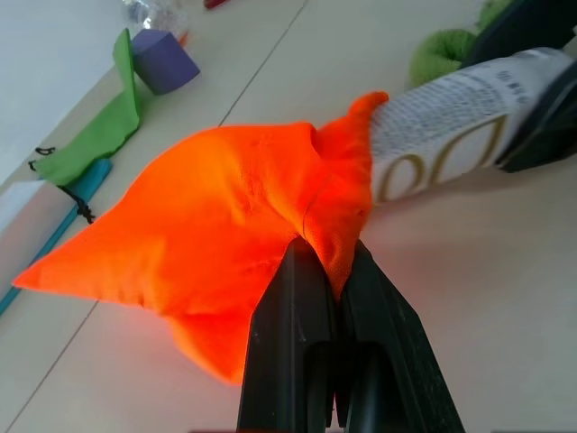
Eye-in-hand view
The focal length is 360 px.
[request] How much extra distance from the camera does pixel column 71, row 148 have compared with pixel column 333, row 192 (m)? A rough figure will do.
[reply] In this image, pixel column 71, row 148 is behind pixel column 333, row 192 by roughly 0.35 metres.
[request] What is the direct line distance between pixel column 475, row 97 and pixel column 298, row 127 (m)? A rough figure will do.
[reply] The distance separating pixel column 475, row 97 and pixel column 298, row 127 is roughly 0.07 metres.
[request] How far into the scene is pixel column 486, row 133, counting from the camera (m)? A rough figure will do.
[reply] Pixel column 486, row 133 lies at roughly 0.13 metres from the camera.
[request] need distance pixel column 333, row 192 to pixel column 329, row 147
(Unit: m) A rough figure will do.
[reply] The vector from pixel column 333, row 192 to pixel column 329, row 147 has a length of 0.03 metres.
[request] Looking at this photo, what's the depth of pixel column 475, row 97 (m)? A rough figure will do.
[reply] In camera coordinates, pixel column 475, row 97 has a depth of 0.13 metres.
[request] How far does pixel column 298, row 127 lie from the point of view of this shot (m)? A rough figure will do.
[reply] From where the picture was taken, pixel column 298, row 127 is about 0.12 metres away.
